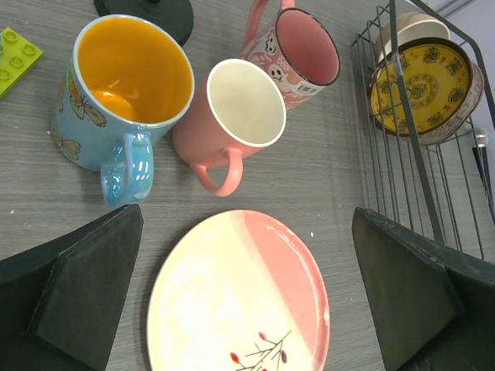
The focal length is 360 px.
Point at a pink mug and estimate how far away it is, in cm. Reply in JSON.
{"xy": [213, 130], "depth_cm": 29.9}
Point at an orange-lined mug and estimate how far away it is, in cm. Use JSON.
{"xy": [122, 103], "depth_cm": 34.7}
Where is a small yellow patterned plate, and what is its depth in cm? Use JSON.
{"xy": [444, 80], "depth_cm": 50.6}
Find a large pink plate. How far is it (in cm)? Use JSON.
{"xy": [238, 310], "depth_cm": 35.7}
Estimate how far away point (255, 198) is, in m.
0.42
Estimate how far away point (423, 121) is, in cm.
51.1
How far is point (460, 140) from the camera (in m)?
0.76
